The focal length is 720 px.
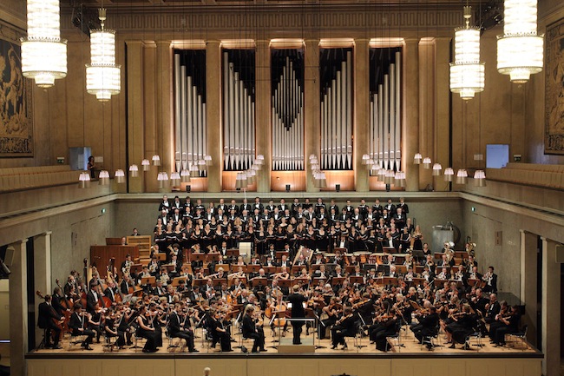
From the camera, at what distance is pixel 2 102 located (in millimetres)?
19000

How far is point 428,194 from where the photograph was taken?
23578 mm

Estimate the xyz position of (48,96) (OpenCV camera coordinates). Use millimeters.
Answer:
(-7363, -2869, 22766)

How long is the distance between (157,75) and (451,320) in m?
13.6

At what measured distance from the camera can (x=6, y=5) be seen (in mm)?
19109

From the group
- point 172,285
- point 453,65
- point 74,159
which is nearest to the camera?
point 453,65

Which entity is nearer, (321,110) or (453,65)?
(453,65)

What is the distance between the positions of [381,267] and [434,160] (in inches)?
271

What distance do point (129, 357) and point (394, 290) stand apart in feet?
20.2

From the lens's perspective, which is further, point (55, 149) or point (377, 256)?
point (55, 149)

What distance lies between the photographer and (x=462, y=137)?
23719 mm

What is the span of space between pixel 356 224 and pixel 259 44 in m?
6.95

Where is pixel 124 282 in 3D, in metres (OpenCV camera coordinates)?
(-3.83, 2.30, 17.58)

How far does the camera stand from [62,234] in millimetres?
18750

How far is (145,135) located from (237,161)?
3.21 m

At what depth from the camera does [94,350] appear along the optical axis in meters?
15.5

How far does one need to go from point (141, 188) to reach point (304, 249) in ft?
22.7

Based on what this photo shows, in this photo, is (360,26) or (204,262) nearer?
(204,262)

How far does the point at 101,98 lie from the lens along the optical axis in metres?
12.9

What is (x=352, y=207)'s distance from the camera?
2284cm

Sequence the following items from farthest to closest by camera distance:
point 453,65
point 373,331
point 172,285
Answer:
point 172,285 > point 373,331 > point 453,65

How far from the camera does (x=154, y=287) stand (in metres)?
17.4

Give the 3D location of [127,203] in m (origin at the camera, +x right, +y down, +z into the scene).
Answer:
(-5.12, 0.52, 23.89)
